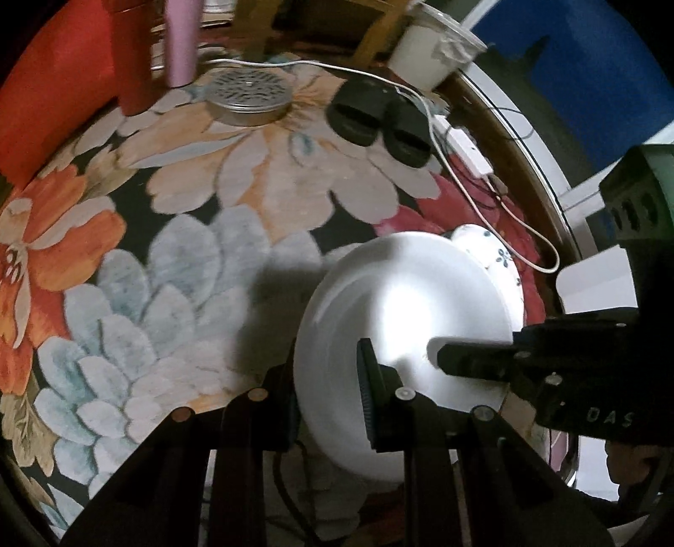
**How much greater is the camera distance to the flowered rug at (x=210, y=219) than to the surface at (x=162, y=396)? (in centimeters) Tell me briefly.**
The flowered rug at (x=210, y=219) is 6.8 cm farther back.

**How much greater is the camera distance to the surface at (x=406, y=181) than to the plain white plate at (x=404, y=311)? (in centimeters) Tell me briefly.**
The surface at (x=406, y=181) is 25.2 cm farther back.

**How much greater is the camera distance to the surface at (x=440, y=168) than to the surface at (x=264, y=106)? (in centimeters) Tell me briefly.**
The surface at (x=440, y=168) is 16.1 cm farther back.

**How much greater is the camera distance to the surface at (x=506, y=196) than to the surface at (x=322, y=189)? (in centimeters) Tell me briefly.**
The surface at (x=506, y=196) is 22.8 cm farther back.

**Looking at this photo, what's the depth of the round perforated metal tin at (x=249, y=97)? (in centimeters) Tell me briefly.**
Approximately 28.4 cm.

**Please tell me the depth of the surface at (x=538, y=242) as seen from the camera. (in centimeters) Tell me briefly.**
55.2 cm.

